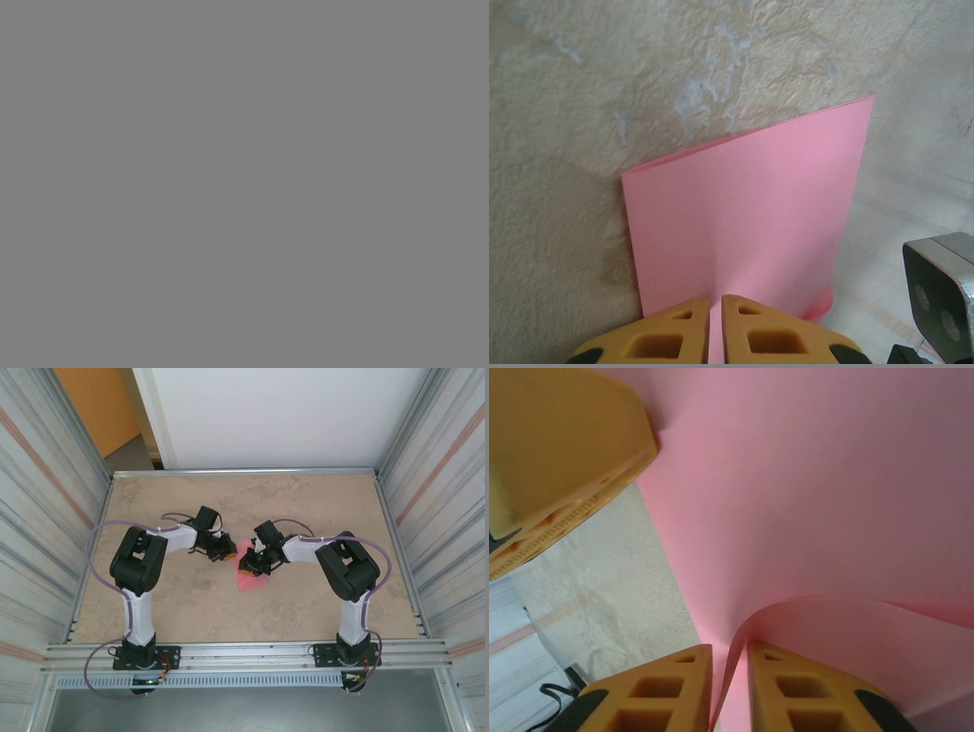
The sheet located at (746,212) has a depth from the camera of 9.0 cm.
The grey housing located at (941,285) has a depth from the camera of 10.8 cm.
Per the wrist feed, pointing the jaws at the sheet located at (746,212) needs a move up.
